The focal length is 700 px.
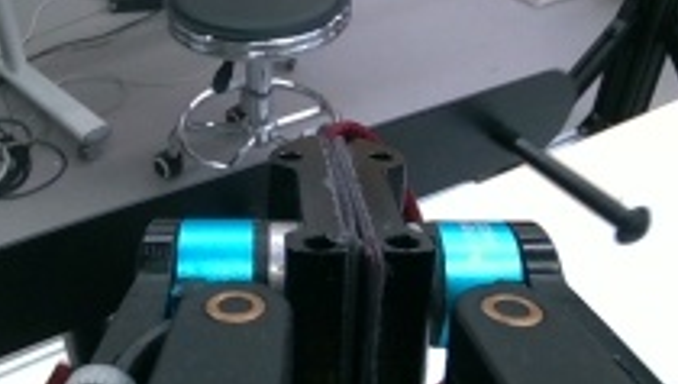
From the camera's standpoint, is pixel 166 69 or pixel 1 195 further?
pixel 166 69

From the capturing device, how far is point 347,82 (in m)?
1.827

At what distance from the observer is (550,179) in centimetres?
16.2

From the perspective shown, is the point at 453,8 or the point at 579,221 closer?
the point at 579,221

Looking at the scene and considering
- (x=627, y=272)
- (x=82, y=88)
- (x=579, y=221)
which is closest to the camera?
(x=627, y=272)

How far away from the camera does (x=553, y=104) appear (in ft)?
0.577

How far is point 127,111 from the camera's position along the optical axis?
1.668m

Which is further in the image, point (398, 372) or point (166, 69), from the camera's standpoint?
point (166, 69)

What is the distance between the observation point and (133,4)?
212.4 cm

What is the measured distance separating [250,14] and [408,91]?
75.9cm

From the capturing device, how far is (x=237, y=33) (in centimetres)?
108.4

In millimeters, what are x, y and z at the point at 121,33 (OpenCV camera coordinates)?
(-646, -469, 1997)

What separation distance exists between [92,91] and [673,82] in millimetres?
1471

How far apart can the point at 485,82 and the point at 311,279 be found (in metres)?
1.842

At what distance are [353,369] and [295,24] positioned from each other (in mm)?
1065

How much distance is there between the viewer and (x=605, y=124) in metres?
1.609

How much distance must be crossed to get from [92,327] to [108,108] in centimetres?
165.5

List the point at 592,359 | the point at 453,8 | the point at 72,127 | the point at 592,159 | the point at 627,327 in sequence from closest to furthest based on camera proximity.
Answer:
the point at 592,359, the point at 627,327, the point at 592,159, the point at 72,127, the point at 453,8

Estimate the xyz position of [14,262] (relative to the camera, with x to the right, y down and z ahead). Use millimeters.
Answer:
(-55, 12, 114)

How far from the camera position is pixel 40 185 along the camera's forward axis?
1.428 metres

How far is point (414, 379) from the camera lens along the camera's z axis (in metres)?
0.085

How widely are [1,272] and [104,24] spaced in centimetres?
210.5

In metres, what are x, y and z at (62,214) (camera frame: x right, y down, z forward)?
(-0.558, 0.046, 1.363)
